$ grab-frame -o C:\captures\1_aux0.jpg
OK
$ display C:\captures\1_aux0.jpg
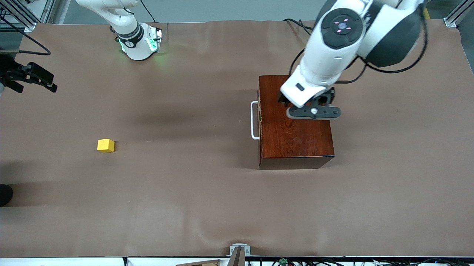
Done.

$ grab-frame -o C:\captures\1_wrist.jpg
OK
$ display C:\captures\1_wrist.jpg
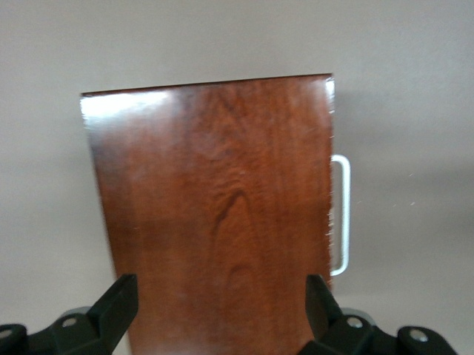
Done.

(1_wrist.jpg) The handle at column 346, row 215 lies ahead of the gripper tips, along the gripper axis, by 14.4 inches.
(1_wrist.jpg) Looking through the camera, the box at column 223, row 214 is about 12.6 inches away.
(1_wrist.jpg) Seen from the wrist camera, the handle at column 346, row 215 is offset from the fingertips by 8.2 inches to the right.
